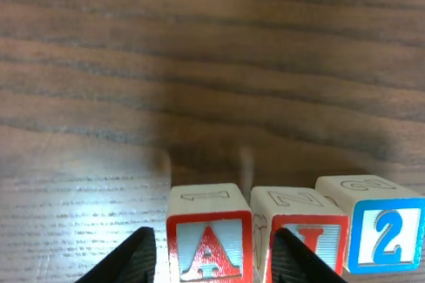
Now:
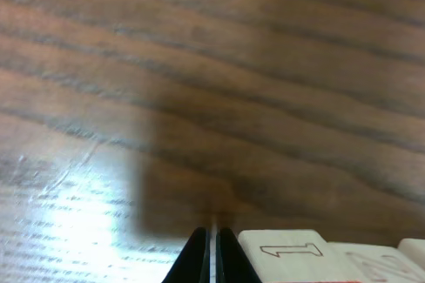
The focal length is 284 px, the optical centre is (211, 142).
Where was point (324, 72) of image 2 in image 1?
[225, 49]
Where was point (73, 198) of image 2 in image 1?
[39, 181]
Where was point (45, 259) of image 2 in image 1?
[26, 234]
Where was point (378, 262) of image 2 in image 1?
[289, 195]
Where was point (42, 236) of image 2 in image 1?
[20, 216]
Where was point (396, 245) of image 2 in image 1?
[314, 185]
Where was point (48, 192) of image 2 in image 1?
[19, 180]
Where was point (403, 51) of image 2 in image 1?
[289, 22]
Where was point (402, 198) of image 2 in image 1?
[313, 143]
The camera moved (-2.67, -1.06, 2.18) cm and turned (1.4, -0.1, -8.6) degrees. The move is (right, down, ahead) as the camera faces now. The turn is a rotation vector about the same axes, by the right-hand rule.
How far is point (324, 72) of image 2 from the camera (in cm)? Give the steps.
In image 1: (225, 49)
Lens distortion: small
Corrected for the turn = (225, 49) rotated by (-1.4, 0.1, 8.6) degrees = (239, 60)
Disparity in x = 239 - 324 = -85 px
Pixels from centre = 239 - 211 = 28 px
Depth = (focal length * move right - pixels from centre * move ahead) / disparity = (284 * (-2.67) - 28 * 2.18) / (-85) = (-758.28 - 61.04) / (-85) = -819.32 / (-85) = 9.6 cm
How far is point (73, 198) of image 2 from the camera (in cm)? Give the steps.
In image 1: (39, 181)
Lens distortion: small
Corrected for the turn = (39, 181) rotated by (-1.4, 0.1, 8.6) degrees = (35, 162)
Disparity in x = 35 - 73 = -38 px
Pixels from centre = 35 - 211 = -176 px
Depth = (focal length * move right - pixels from centre * move ahead) / disparity = (284 * (-2.67) - (-176) * 2.18) / (-38) = (-758.28 - (-383.68)) / (-38) = -374.6 / (-38) = 9.9 cm
